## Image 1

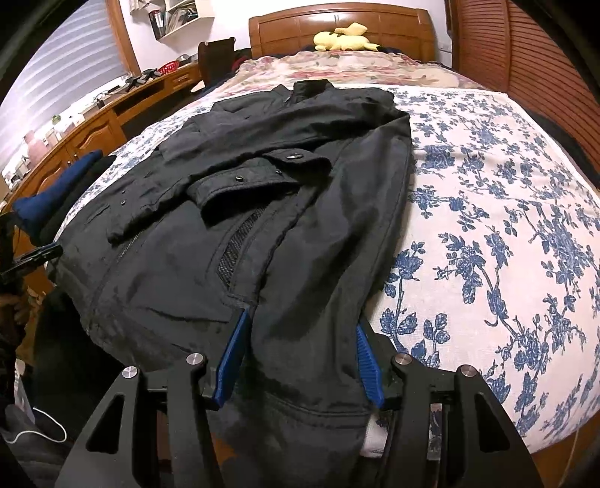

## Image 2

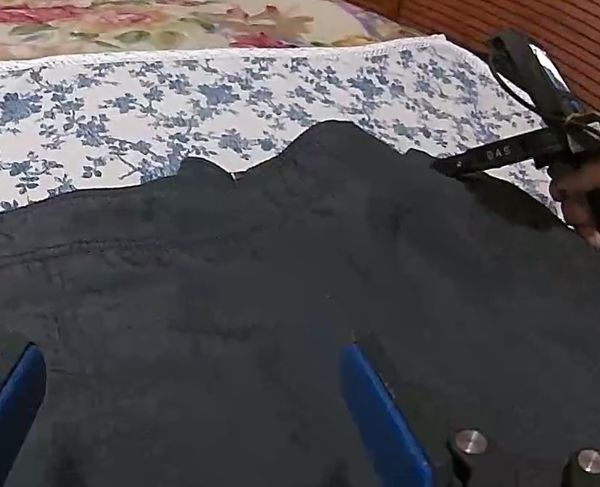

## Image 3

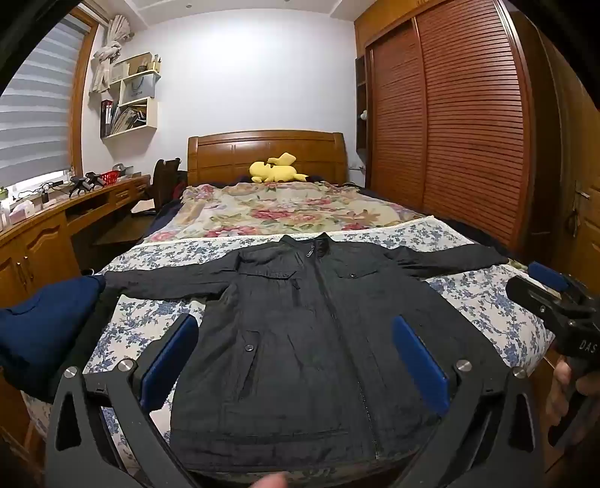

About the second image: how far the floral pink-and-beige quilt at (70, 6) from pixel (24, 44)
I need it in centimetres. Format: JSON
{"value_cm": 32.8}
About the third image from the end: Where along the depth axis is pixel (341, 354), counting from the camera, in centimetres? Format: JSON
{"value_cm": 10.0}
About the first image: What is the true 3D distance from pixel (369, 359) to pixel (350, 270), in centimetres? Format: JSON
{"value_cm": 5.7}
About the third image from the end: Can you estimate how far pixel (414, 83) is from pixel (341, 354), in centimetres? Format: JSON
{"value_cm": 69.9}
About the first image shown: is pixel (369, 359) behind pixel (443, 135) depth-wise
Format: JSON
{"value": false}
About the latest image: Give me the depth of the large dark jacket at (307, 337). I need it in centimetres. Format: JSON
{"value_cm": 37.3}
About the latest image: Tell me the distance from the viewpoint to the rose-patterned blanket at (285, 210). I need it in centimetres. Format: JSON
{"value_cm": 127.2}
